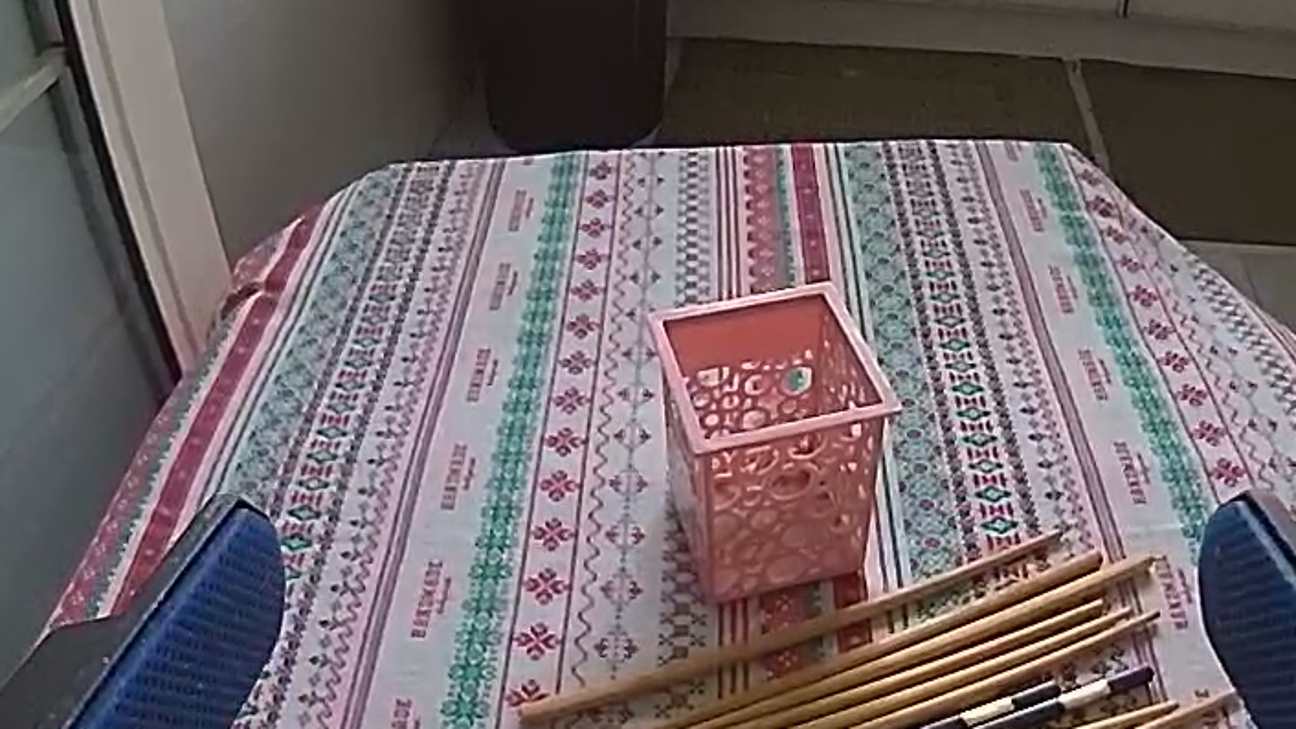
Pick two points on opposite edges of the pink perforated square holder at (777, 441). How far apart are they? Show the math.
True size ≈ 11.8 cm
Edge pixels: (756, 295), (810, 582)
Apparent size = √((810 - 756)² + (582 - 295)²) = 292 px
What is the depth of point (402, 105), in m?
1.122
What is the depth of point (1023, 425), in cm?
52.1
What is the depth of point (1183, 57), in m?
1.357
